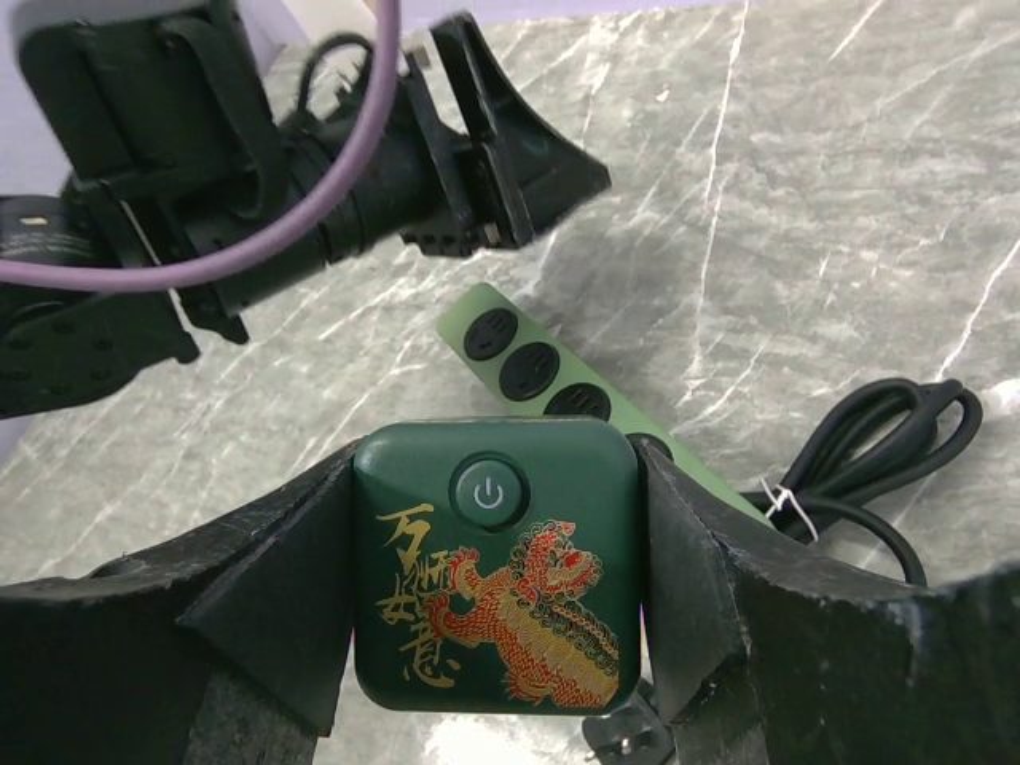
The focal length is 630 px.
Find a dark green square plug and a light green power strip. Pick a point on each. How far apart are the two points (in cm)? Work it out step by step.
Dark green square plug: at (498, 566), depth ~ 11.6 cm
Light green power strip: at (550, 383), depth ~ 32.5 cm
Difference across the image ~ 3.8 cm
Depth difference = 32.5 - 11.6 = 20.9 cm
Distance = sqrt(difference across the image**2 + depth difference**2) = sqrt(3.8**2 + 20.9**2) = 21.2 cm
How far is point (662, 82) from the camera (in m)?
0.45
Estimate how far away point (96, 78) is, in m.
0.19
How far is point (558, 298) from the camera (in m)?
0.41
